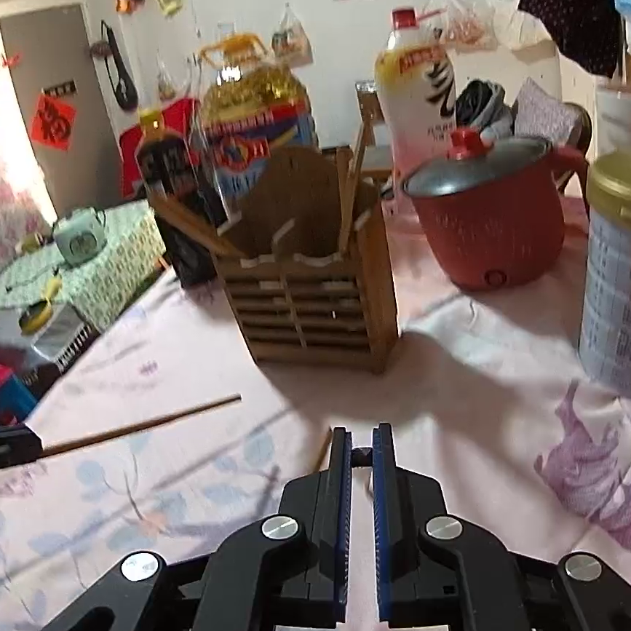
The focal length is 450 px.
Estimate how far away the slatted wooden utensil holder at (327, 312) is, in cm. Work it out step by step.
True span ≈ 19.9 cm
Edge pixels: (279, 149), (309, 363)
Span in the image = √((309 - 279)² + (363 - 149)²) = 216 px
Distance from the camera = focal length · true span / span in the image = 450 · 19.9 / 216 = 41.5 cm
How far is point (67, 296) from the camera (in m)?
1.42
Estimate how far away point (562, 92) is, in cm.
206.2
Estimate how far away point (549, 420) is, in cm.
32.1
